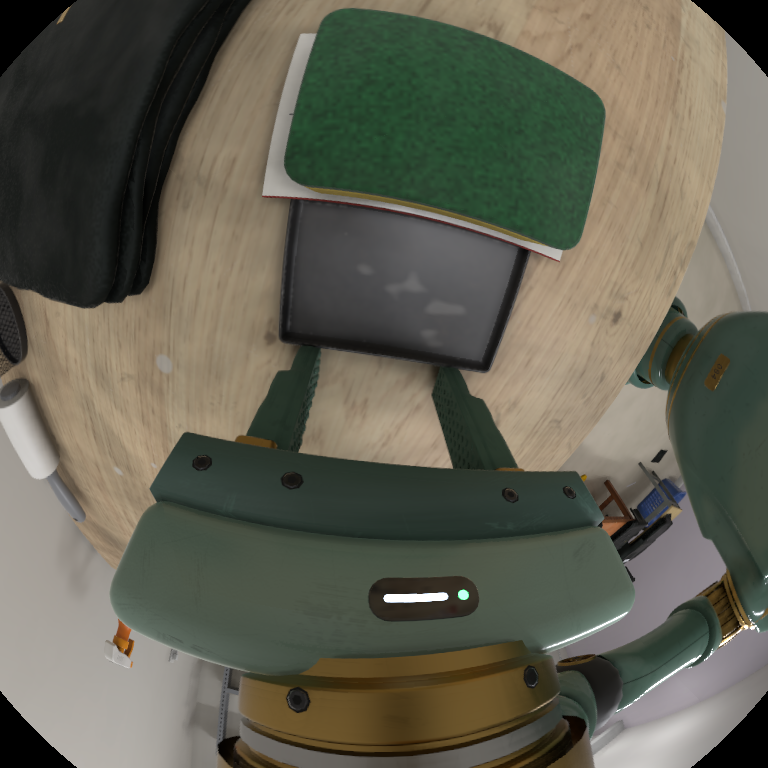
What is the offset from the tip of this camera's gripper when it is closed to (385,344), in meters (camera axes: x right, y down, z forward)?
(0.003, -0.013, -0.006)

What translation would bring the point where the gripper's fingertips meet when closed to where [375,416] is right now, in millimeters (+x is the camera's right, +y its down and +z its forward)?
(-2, 26, 21)

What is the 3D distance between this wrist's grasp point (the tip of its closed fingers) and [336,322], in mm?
34

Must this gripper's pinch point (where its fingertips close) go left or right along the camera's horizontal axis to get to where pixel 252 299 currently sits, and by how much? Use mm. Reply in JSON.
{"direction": "left", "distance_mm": 63}

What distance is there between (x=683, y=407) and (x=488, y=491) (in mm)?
520

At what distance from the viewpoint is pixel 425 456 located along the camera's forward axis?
19.4 cm

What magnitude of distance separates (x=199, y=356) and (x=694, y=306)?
7.137 ft

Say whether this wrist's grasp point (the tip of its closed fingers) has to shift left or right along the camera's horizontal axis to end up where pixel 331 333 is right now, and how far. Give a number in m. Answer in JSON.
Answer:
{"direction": "left", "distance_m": 0.023}

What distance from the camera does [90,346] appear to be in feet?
0.442

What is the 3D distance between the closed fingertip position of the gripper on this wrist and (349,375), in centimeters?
1.7

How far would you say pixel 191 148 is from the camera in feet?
0.288

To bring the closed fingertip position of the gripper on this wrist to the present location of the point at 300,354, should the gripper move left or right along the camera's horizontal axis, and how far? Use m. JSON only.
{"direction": "left", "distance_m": 0.035}

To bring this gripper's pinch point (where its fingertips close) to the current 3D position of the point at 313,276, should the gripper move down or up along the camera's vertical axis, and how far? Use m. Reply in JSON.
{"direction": "up", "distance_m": 0.043}

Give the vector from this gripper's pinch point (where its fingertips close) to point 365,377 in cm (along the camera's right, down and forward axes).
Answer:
(-0.7, 0.3, 0.7)

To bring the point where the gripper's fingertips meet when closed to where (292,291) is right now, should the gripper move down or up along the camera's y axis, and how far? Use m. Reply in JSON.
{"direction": "up", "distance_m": 0.037}

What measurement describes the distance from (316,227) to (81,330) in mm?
186

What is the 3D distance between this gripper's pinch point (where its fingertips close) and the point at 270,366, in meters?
0.059

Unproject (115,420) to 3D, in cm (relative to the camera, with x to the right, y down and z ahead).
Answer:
(-21.7, 3.0, 16.9)

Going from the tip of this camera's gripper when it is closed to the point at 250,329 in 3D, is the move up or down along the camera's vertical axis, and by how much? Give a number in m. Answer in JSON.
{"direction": "up", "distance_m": 0.022}

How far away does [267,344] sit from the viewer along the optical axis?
0.146 meters
